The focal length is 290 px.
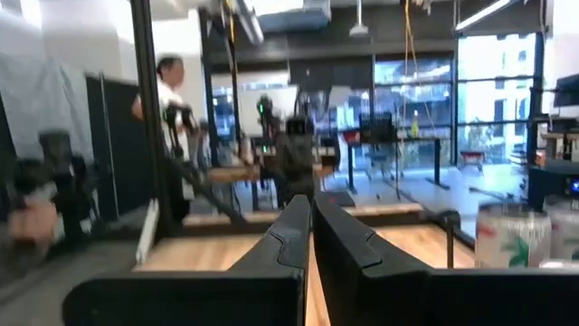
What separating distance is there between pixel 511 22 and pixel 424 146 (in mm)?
1933

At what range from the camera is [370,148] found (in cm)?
437.1

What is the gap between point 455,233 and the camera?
27.55 inches

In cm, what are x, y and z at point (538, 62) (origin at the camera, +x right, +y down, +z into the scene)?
(332.2, -129.9, 383.1)

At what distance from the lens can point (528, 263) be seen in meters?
0.26

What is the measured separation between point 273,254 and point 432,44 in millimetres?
4627

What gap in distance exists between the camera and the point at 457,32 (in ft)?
12.82

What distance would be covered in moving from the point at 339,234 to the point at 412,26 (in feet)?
14.92

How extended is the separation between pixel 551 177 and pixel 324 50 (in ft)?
9.00

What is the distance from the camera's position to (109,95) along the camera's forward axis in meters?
2.73

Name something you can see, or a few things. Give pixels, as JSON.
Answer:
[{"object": "person", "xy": [167, 91]}]

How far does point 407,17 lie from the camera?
152.31 inches

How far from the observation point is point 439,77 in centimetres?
400.3

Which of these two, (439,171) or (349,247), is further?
(439,171)

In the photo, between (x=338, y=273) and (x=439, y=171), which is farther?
(x=439, y=171)

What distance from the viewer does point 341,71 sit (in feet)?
12.52

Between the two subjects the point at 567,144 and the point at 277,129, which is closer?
the point at 277,129

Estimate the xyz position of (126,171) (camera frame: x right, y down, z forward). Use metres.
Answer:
(-1.601, 0.110, 2.894)
